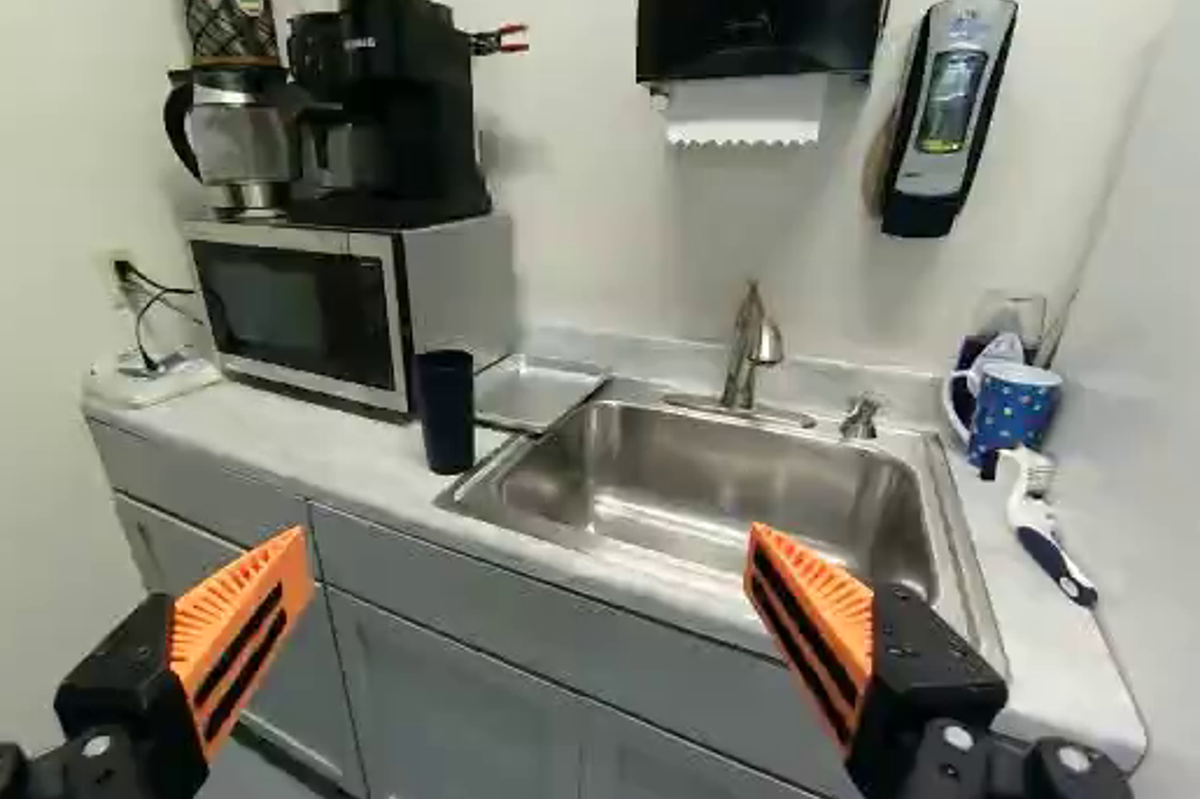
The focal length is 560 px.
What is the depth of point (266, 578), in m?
0.154
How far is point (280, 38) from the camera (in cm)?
97.5
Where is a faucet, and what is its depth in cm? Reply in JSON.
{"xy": [758, 345], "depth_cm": 71.6}
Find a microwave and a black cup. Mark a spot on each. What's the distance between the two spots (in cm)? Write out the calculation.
Microwave: at (322, 310), depth: about 87.3 cm
Black cup: at (441, 373), depth: about 70.7 cm
Gap across the image: about 24.1 cm
Depth gap = 87.3 - 70.7 = 16.6 cm
Straight-line distance = sqrt(gap across the image^2 + depth gap^2) = sqrt(24.1^2 + 16.6^2) = 29.3 cm
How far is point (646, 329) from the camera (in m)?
1.063
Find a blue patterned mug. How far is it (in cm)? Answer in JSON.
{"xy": [1017, 397], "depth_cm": 70.0}
